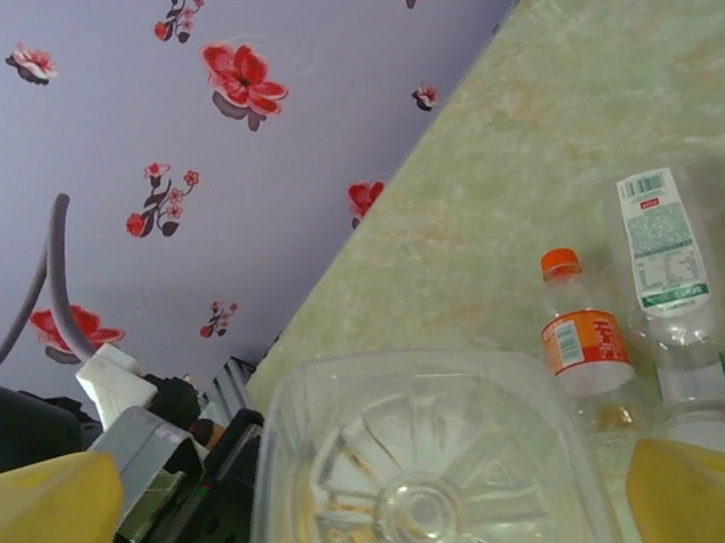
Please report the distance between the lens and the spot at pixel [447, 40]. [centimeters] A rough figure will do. 75 cm
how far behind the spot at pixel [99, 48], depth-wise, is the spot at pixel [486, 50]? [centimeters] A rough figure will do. 13 cm
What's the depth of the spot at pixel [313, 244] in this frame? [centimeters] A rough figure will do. 80 cm
